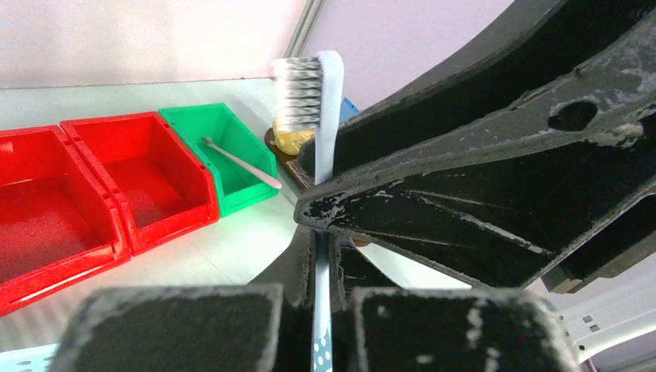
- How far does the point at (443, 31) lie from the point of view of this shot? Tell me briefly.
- Looks like 26.8 in.
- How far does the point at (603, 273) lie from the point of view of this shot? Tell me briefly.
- Looks like 4.1 in.
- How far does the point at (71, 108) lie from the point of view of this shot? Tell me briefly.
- Looks like 20.6 in.
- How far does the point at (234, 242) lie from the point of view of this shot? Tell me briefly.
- Looks like 19.3 in.
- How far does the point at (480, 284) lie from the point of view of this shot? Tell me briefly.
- Looks like 4.6 in.
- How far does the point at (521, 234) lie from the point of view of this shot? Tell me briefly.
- Looks like 4.1 in.
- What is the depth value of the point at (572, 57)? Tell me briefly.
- Roughly 4.1 in from the viewpoint.
